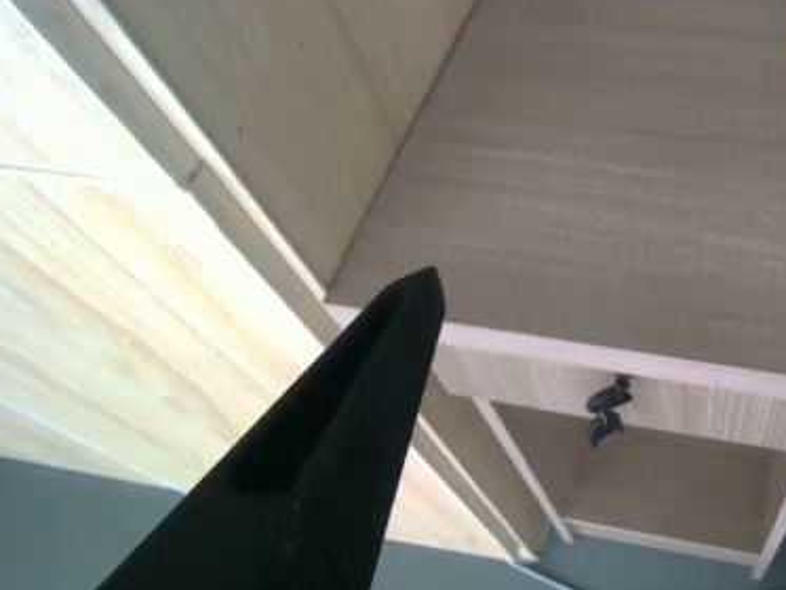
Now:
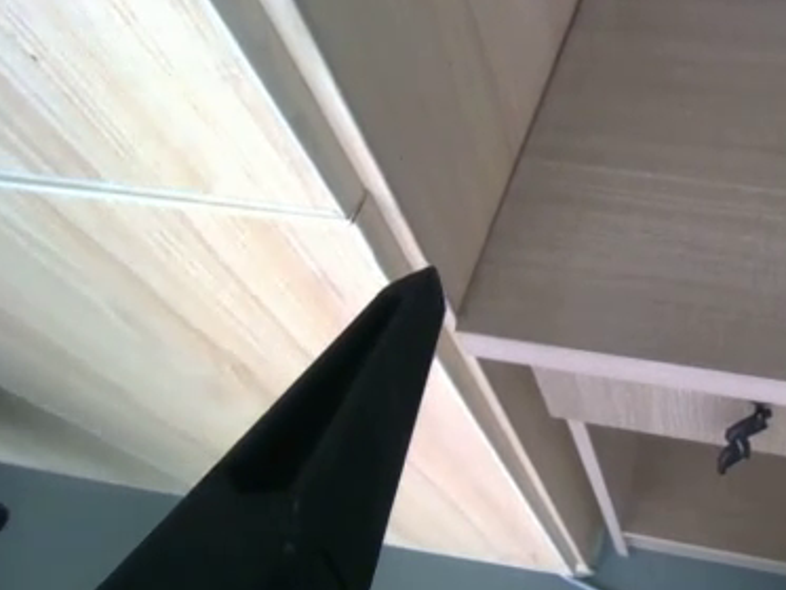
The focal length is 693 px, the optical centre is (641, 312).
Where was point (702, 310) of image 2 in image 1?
[561, 284]
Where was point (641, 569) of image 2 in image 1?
[587, 556]
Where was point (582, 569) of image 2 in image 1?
[526, 555]
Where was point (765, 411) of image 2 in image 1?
[624, 382]
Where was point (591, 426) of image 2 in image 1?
[495, 405]
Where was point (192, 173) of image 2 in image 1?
[26, 142]
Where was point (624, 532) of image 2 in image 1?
[564, 517]
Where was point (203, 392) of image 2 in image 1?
[113, 368]
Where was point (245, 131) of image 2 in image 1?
[58, 100]
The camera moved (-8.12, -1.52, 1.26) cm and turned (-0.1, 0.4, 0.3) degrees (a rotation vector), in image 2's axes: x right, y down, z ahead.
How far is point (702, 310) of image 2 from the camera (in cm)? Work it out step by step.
In image 1: (561, 284)
Lens distortion: small
Without the rotation = (561, 284) rotated by (0.1, -0.4, -0.3) degrees = (556, 283)
Parallax in x = 556 - 702 = -146 px
Pixels from centre = 556 - 641 = -85 px
Depth = (focal length * move right - pixels from centre * move ahead) / parallax = (693 * (-8.12) - (-85) * 1.26) / (-146) = (-5627.16 - (-107.1)) / (-146) = -5520.06 / (-146) = 37.8 cm
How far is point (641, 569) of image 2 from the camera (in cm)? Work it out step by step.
In image 1: (587, 556)
Lens distortion: small
Without the rotation = (587, 556) rotated by (0.1, -0.4, -0.3) degrees = (583, 555)
Parallax in x = 583 - 641 = -58 px
Pixels from centre = 583 - 641 = -58 px
Depth = (focal length * move right - pixels from centre * move ahead) / parallax = (693 * (-8.12) - (-58) * 1.26) / (-58) = (-5627.16 - (-73.08)) / (-58) = -5554.08 / (-58) = 95.8 cm
